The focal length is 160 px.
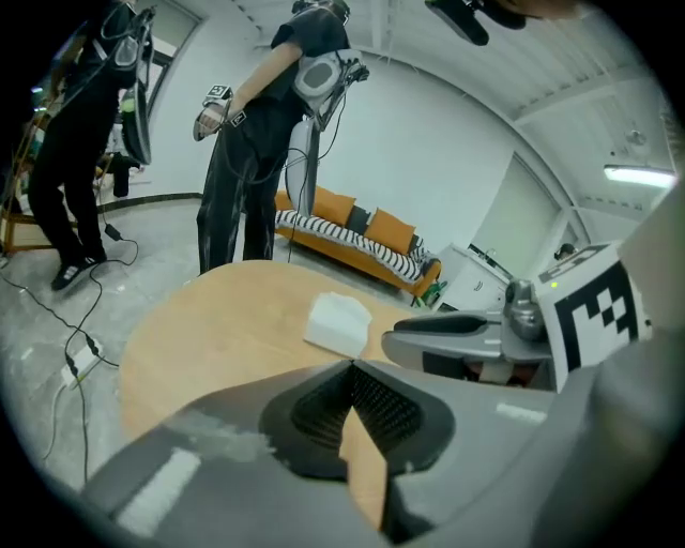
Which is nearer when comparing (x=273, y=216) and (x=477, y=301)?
(x=273, y=216)

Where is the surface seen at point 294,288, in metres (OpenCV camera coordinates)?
(-0.118, 0.026, 0.362)

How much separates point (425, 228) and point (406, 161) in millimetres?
813

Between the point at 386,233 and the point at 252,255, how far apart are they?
132.1cm

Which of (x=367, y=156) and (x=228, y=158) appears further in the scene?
(x=367, y=156)

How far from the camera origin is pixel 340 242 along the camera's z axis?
134.8cm

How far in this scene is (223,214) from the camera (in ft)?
1.679

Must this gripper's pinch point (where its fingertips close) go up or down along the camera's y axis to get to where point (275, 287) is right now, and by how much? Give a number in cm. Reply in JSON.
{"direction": "up", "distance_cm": 3.1}

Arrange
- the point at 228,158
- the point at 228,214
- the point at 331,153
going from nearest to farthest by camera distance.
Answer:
the point at 228,158 → the point at 228,214 → the point at 331,153

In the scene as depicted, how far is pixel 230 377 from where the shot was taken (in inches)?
6.11

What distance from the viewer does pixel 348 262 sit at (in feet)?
4.705

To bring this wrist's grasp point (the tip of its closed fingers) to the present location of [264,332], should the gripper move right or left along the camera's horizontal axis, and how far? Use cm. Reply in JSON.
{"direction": "left", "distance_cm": 13.7}

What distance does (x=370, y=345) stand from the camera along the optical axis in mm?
299

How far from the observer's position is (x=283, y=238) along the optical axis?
1.765 meters

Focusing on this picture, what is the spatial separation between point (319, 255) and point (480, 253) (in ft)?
7.108

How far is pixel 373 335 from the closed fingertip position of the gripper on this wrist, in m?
0.230

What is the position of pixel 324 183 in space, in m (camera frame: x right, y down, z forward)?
(-0.251, -1.105, 1.747)

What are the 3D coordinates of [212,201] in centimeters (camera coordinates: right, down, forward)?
(-50.1, -28.4, 47.5)

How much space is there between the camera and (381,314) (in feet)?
1.348

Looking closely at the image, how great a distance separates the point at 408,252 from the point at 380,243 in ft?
1.216

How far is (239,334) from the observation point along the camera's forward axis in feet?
0.689

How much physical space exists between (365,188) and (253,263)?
172.3cm

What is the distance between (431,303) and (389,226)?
1.022 meters

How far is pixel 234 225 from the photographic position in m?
0.568

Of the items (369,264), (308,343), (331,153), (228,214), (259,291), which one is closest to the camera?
(308,343)

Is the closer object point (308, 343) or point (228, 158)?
point (308, 343)

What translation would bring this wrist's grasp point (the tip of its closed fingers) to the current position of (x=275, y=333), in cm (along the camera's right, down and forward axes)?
(-12.1, 3.7, 13.1)
